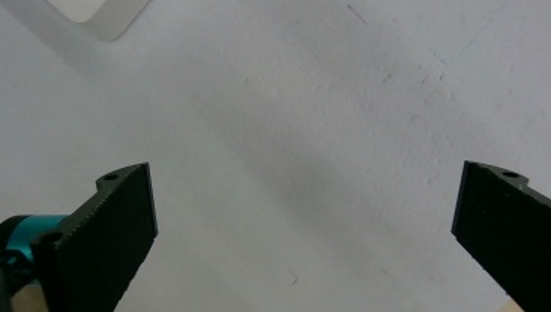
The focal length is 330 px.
Out of the surface at (x=526, y=131) and the surface at (x=117, y=285), which is closer in?
the surface at (x=117, y=285)
What is the depth value of the surface at (x=443, y=122)?
7.3 in
Work out how far the surface at (x=92, y=110) is from the camera's viewpoint.
7.3 in
Work out how far the surface at (x=526, y=131) is from the surface at (x=131, y=66).
8.9 in
For this image, determine the depth of the surface at (x=225, y=44).
7.2 in
Tell me the distance between the camera and the surface at (x=545, y=75).
7.2 in
How far from the camera would you say the surface at (x=131, y=66) is?
7.2 in
Say how far the surface at (x=225, y=44) is from the surface at (x=92, y=110).
3.4 in
